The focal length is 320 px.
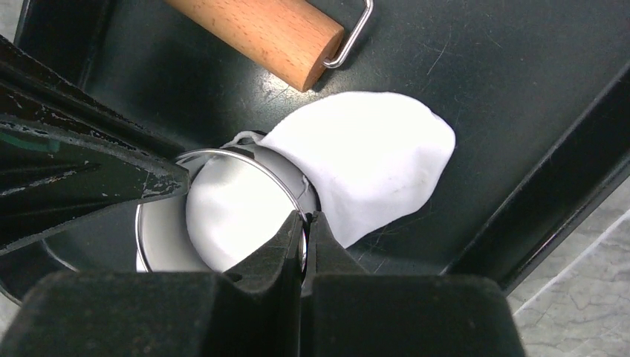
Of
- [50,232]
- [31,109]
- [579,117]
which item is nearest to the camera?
[31,109]

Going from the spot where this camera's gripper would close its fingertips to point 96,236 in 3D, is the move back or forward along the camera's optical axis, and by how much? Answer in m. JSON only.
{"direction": "forward", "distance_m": 0.044}

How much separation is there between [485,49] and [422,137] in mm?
44

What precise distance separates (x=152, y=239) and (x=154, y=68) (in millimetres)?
84

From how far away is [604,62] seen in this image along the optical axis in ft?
0.418

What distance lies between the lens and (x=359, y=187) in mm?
149

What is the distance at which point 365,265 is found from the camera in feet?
0.550

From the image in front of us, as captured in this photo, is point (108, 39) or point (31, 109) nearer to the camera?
point (31, 109)

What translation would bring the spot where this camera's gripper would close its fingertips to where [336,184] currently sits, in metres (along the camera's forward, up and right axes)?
(0.001, 0.015, 0.013)

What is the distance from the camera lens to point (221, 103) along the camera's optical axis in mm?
159

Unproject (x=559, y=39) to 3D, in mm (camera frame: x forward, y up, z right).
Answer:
(128, 55, 96)

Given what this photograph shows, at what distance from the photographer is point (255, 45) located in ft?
0.403

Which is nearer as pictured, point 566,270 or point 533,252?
point 533,252

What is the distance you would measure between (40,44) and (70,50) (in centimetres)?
1.2

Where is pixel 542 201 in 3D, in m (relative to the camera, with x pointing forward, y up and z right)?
(0.136, -0.011, 0.094)

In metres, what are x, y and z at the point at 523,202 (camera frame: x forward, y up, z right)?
(0.142, -0.011, 0.090)

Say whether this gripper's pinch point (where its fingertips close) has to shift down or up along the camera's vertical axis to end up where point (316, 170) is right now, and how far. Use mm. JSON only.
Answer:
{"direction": "up", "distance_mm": 22}

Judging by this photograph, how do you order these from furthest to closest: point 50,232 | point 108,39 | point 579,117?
1. point 108,39
2. point 579,117
3. point 50,232

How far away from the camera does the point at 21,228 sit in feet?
0.356

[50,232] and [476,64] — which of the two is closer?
[50,232]

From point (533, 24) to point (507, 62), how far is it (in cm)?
1.6

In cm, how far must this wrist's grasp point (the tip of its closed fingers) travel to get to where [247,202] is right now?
3.1

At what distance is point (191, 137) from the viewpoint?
16.7 cm

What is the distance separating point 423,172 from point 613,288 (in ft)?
0.347

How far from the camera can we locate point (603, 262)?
0.147 meters

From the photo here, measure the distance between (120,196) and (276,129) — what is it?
69 millimetres

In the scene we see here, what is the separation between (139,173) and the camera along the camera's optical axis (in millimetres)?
122
